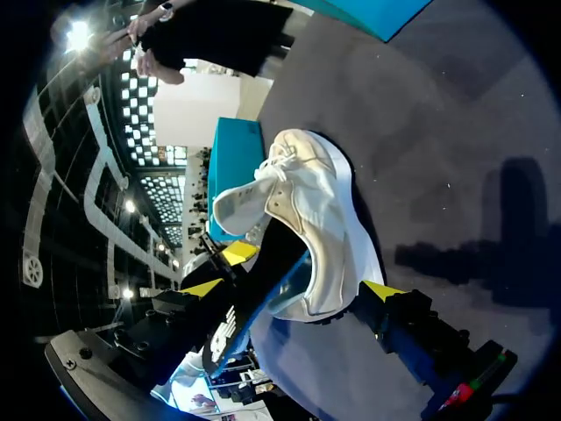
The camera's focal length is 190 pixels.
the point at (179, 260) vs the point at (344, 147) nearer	the point at (344, 147)
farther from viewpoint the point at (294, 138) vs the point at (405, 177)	the point at (294, 138)
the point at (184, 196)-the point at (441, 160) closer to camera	the point at (441, 160)
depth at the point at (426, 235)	14.0 cm
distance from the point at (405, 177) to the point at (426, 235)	6.1 cm
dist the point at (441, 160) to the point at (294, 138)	19.7 cm
